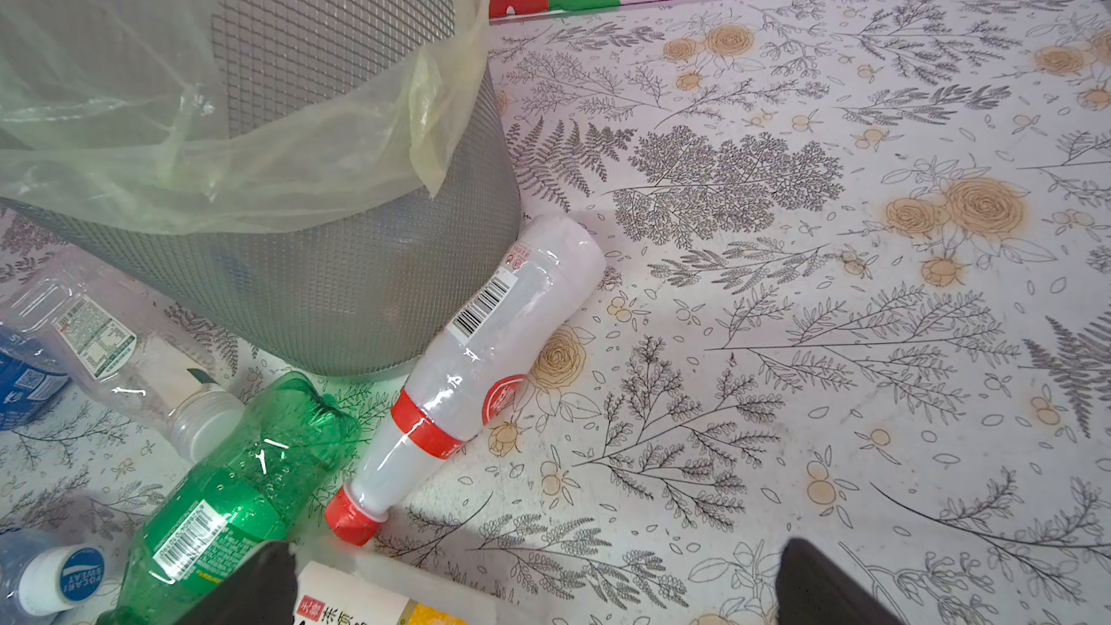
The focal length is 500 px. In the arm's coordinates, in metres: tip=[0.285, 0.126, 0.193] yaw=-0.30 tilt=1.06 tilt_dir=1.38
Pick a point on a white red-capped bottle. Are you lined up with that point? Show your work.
White red-capped bottle: pixel (468, 375)
Going straight down, the gripper lands at: (603, 612)
Offset right in the picture ~ -0.060 m
Offset up in the picture ~ 0.102 m
Picture right, in the arm's axes = (cos(yaw), sin(yaw)) = (cos(-0.30), sin(-0.30)) = (0.955, -0.296)
Picture up, in the arm's axes = (-sin(yaw), cos(yaw)) = (0.296, 0.955)
Move = offset right * picture right + offset up * picture up = -0.060 * (0.955, -0.296) + 0.102 * (0.296, 0.955) = (-0.027, 0.115) m
Target = tip + move = (0.285, 0.126) + (-0.027, 0.115) = (0.258, 0.241) m
Length of the move = sqrt((-0.027)**2 + 0.115**2) = 0.118 m
Lined up (within 0.02 m)? 0.118 >= 0.02, so no
